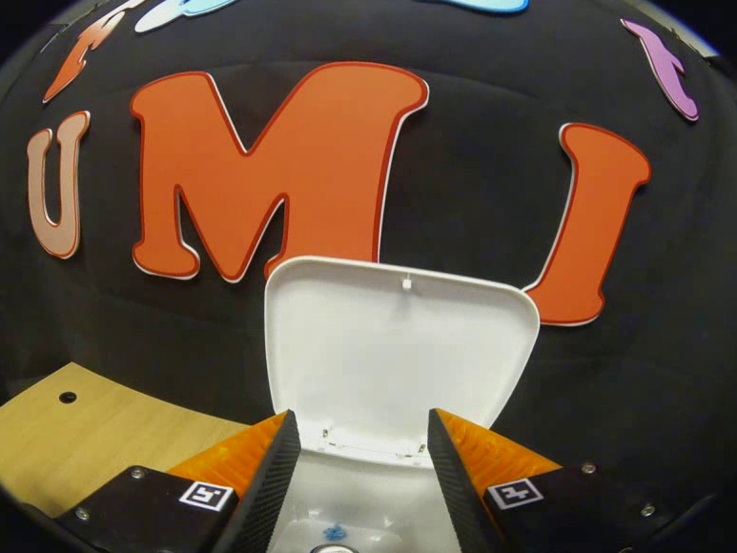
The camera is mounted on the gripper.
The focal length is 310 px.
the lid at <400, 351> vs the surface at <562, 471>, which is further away lid at <400, 351>
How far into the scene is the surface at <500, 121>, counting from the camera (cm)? 24.5
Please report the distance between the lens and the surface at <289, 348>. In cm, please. 20.8
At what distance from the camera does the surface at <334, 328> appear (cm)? 19.7
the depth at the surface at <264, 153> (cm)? 26.1
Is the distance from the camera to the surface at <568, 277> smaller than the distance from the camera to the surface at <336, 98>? No
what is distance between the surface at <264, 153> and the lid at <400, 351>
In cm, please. 23.7
